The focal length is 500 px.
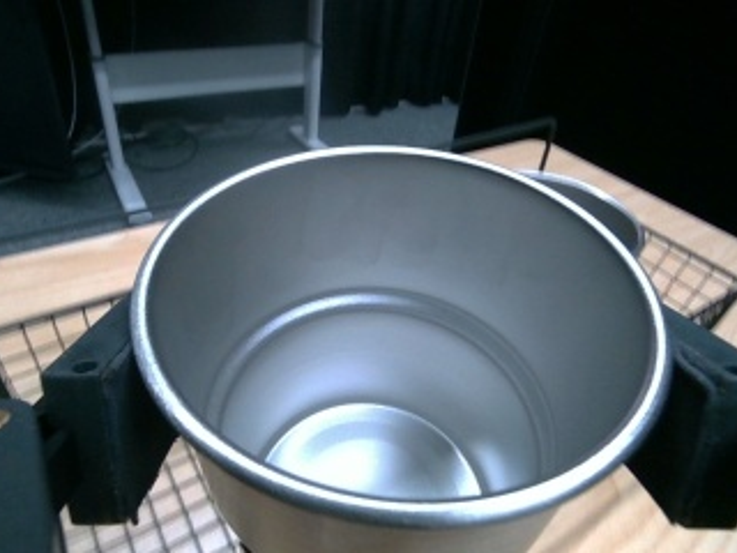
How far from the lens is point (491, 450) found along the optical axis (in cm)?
11.2

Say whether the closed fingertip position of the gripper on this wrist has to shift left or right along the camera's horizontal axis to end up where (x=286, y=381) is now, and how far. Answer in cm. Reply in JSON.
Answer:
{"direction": "left", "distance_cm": 2.1}

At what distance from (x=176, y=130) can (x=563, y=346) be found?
7.035 feet

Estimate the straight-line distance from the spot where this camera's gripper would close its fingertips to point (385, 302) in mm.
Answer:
5

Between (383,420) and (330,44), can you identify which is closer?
(383,420)

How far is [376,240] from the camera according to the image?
103 millimetres

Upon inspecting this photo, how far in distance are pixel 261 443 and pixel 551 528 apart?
0.632 feet

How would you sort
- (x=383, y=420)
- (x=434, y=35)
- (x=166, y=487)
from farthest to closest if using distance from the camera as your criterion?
(x=434, y=35), (x=166, y=487), (x=383, y=420)

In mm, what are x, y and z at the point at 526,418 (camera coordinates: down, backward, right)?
(28, -100, 31)

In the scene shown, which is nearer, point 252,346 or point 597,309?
point 597,309

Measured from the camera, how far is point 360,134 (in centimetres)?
220.2

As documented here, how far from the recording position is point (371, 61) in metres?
2.324

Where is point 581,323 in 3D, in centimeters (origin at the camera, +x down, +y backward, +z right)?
(0.8, -8.4, 3.4)

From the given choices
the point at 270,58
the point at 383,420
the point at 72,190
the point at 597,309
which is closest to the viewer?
the point at 597,309

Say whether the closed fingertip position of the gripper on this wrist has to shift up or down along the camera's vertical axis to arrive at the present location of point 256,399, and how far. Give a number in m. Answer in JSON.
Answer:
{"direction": "down", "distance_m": 0.021}

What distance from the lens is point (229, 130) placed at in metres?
2.030

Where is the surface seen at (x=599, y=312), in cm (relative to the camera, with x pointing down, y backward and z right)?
(0.6, -8.0, 3.6)

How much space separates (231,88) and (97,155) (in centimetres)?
56.7

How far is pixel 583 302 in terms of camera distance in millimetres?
84

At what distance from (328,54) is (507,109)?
3.635 ft

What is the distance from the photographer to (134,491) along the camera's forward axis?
0.069 meters

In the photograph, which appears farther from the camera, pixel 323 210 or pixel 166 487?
pixel 166 487

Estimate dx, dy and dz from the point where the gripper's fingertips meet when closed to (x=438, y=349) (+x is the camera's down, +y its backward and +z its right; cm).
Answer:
(1.0, -0.7, 1.6)

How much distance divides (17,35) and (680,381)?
1.543 metres

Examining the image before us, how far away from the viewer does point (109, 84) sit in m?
1.482

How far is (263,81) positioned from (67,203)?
2.519 feet

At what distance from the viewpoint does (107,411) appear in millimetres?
61
